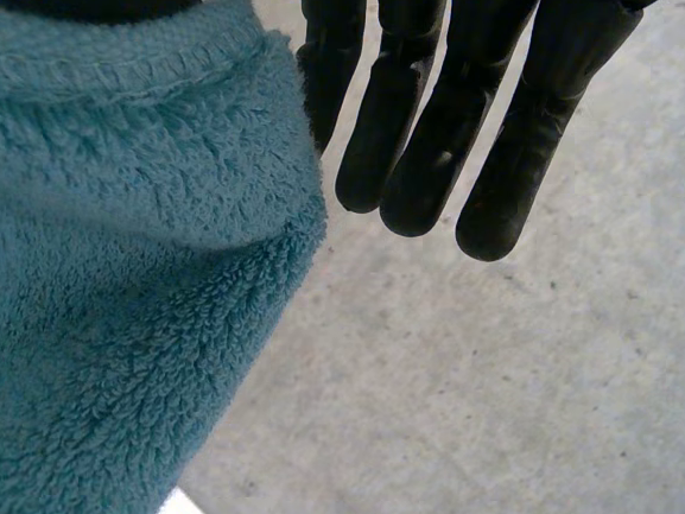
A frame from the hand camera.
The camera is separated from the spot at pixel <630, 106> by 68.8 centimetres.
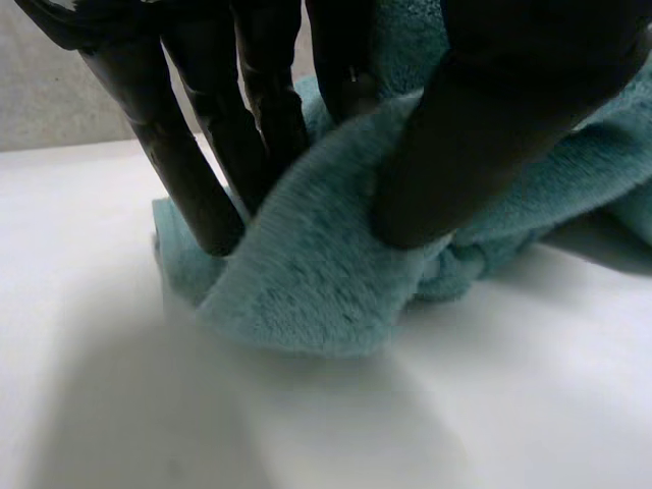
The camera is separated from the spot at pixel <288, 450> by 18.8 centimetres.
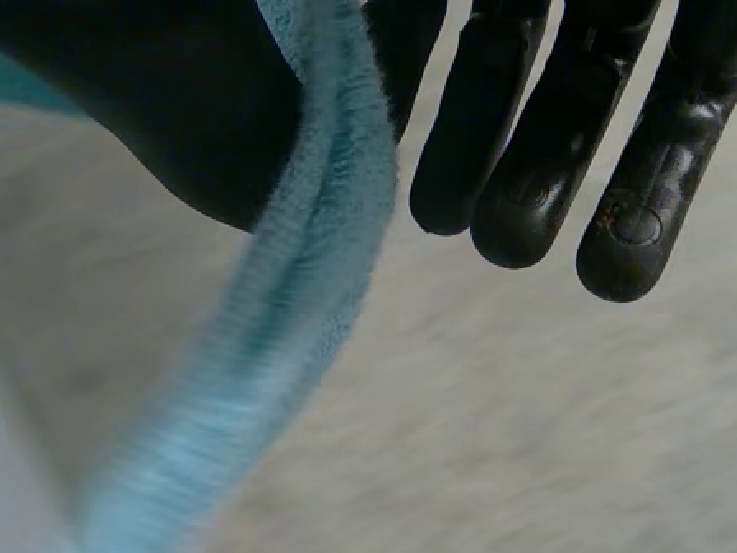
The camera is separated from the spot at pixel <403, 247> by 60.4 centimetres.
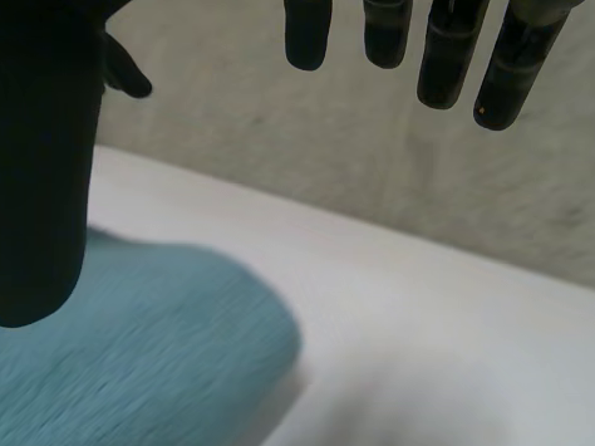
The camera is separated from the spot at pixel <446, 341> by 43.1 centimetres.
